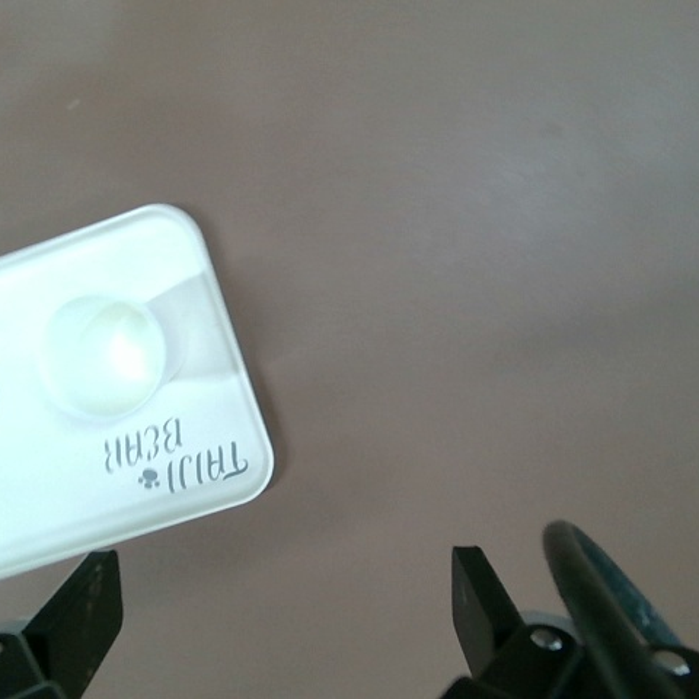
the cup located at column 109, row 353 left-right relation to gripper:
Left.
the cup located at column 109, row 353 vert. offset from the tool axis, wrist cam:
3 cm up.
